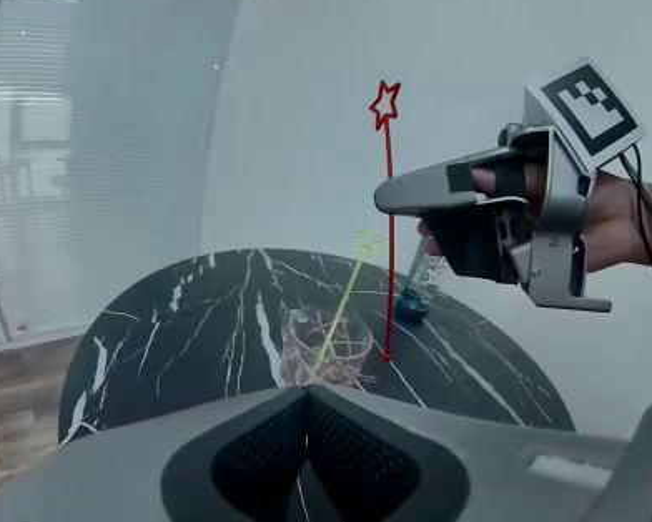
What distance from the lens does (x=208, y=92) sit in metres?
1.046

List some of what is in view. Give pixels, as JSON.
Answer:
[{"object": "blue-capped water bottle", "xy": [414, 296]}, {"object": "clear cup", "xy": [335, 351]}, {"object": "red star stick", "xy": [386, 107]}, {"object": "yellow star stick", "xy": [365, 245]}]

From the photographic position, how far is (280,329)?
380 millimetres

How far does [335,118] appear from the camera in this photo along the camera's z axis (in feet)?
2.997

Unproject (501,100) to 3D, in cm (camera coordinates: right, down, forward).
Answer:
(52.6, -47.0, 59.0)

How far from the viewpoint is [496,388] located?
348 millimetres

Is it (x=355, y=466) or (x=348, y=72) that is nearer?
(x=355, y=466)

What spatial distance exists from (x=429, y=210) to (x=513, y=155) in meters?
0.066

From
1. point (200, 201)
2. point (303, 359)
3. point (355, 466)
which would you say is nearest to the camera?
point (355, 466)

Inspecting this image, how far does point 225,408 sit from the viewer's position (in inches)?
3.05

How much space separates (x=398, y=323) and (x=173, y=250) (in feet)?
4.101

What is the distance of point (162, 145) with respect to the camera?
99.9 cm

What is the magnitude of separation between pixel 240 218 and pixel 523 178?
1231 mm

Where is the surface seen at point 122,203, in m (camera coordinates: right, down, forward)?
(-0.959, -0.272, 0.961)

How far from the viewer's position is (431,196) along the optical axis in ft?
0.542

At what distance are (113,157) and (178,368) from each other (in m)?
1.142

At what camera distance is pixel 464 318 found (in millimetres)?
566

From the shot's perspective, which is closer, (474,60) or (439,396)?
(439,396)
